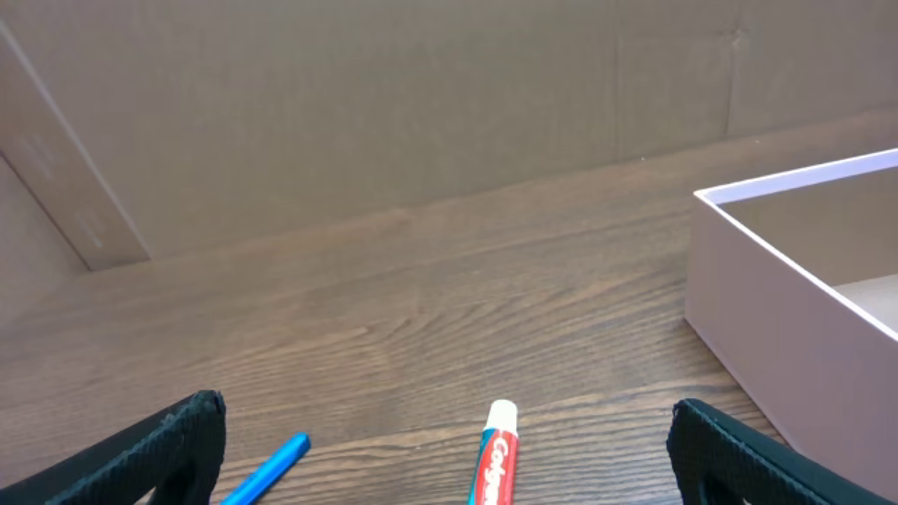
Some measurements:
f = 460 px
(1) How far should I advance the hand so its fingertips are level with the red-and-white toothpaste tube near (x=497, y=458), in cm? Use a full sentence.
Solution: Measured along the approach axis, the fingertips are short of the red-and-white toothpaste tube near (x=497, y=458) by 10.4 cm.
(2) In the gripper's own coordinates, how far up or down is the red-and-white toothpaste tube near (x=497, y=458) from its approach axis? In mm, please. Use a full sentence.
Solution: In gripper coordinates, the vertical correction needed to align with the red-and-white toothpaste tube near (x=497, y=458) is 138 mm down.
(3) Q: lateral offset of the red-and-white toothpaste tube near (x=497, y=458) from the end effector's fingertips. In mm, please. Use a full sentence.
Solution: I need to move sideways to line up with the red-and-white toothpaste tube near (x=497, y=458), and the move is 26 mm right.
